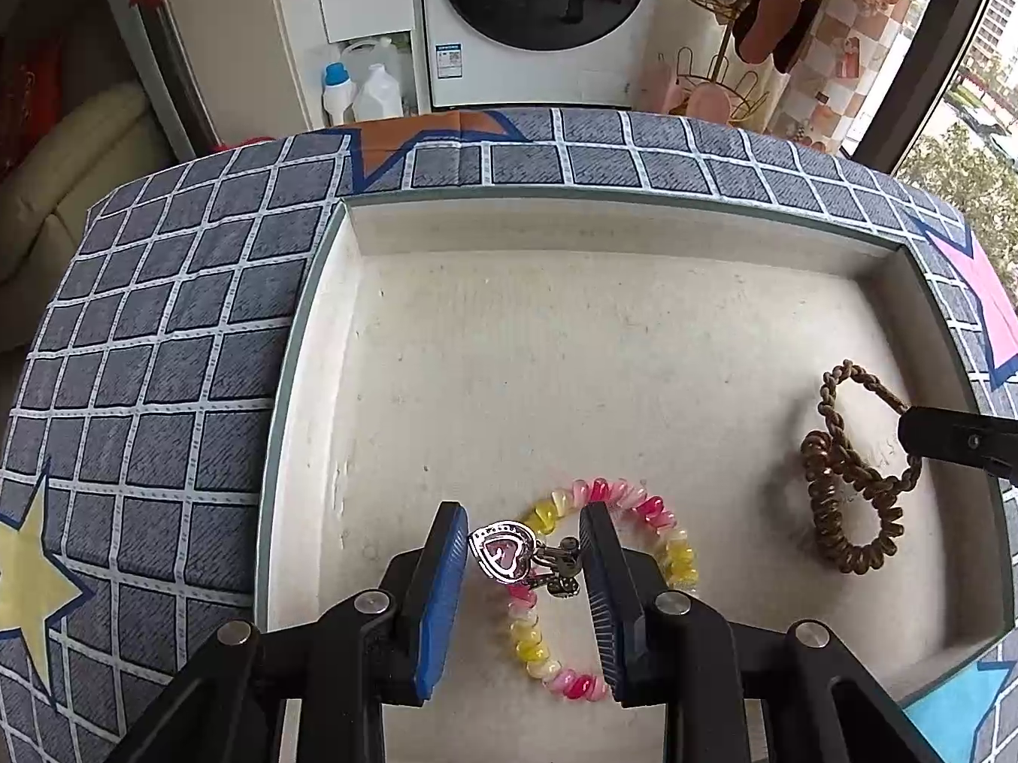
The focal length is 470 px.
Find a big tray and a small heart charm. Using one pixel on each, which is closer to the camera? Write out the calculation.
Big tray: pixel (309, 334), depth ≈ 15.2 cm
Small heart charm: pixel (504, 552), depth ≈ 12.5 cm
Depths: 12.5 < 15.2
Closer to the camera: small heart charm
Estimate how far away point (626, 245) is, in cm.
20.0
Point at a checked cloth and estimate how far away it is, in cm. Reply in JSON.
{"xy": [143, 349], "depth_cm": 17.8}
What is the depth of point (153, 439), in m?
0.159
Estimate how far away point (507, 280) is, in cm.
19.4
